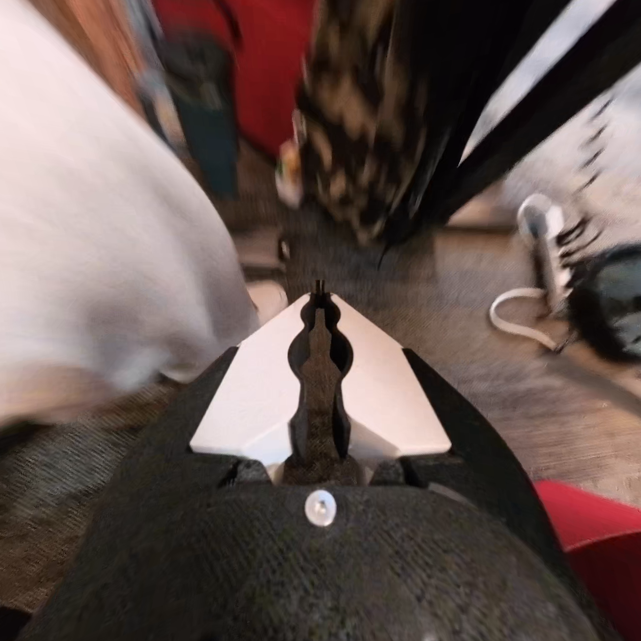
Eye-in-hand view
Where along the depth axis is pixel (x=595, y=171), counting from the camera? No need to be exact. About 96 centimeters
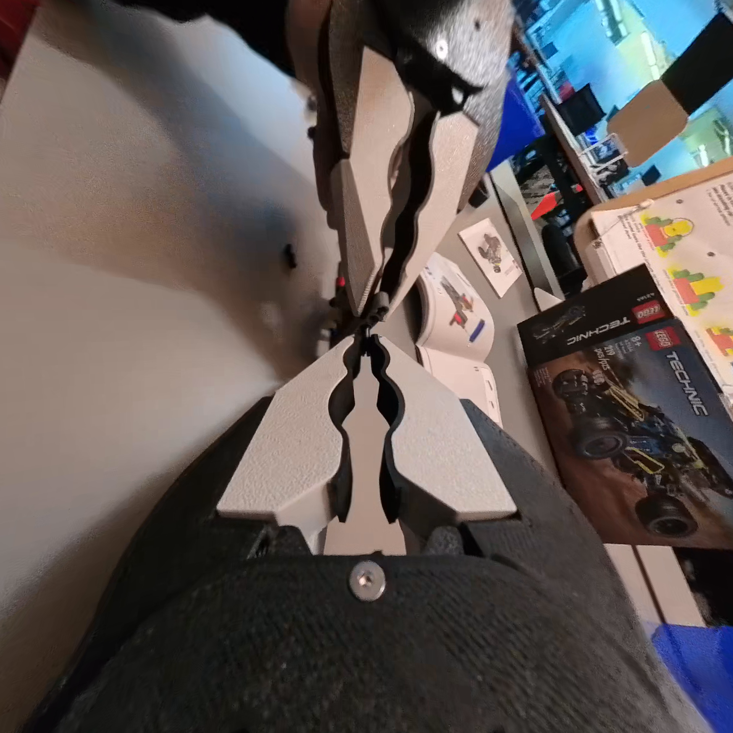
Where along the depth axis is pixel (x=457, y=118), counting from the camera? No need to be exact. About 14 centimeters
